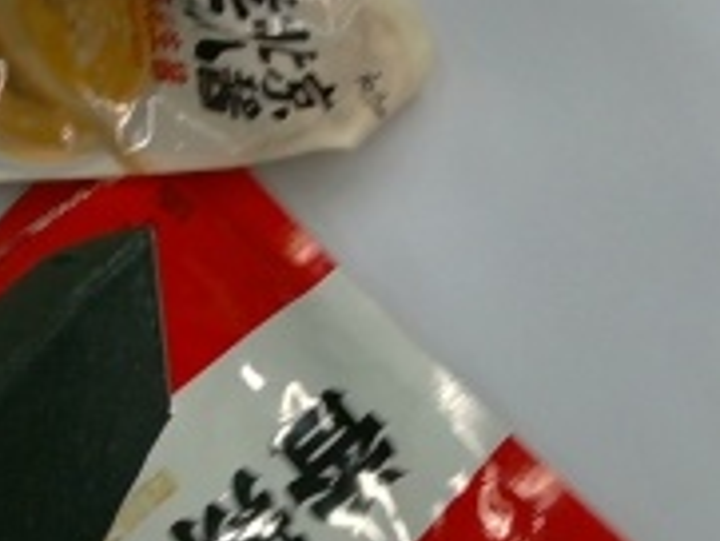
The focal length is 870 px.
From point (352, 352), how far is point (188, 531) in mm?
52

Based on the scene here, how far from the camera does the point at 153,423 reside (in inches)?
3.81

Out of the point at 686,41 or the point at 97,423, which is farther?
the point at 686,41

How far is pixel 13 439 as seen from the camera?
0.231ft

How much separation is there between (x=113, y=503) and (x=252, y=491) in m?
0.10

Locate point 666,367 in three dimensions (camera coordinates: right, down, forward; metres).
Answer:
(0.081, 0.026, 0.224)

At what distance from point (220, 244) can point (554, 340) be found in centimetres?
8.8

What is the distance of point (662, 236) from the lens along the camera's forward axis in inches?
9.47

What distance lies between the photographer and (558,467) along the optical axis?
20.9cm

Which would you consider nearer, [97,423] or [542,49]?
[97,423]

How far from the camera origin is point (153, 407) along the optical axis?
0.318 feet

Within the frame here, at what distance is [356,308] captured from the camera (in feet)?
0.69

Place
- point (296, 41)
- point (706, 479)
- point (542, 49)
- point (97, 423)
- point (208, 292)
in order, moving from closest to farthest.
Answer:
point (97, 423), point (208, 292), point (706, 479), point (296, 41), point (542, 49)

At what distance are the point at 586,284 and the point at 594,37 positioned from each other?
87 mm

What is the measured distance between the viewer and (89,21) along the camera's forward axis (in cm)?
20.5

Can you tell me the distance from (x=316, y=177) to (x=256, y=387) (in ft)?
0.21

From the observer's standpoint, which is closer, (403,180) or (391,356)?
(391,356)

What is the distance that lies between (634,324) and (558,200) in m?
0.04

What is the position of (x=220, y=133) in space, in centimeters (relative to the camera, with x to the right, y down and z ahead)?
(-3.2, -3.2, 20.4)

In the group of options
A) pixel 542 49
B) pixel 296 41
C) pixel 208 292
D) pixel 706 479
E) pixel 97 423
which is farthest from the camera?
pixel 542 49

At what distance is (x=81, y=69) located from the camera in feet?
0.65

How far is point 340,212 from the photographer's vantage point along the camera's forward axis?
0.23 metres

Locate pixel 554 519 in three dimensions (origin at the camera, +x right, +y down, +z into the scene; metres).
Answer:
(0.045, 0.057, 0.200)
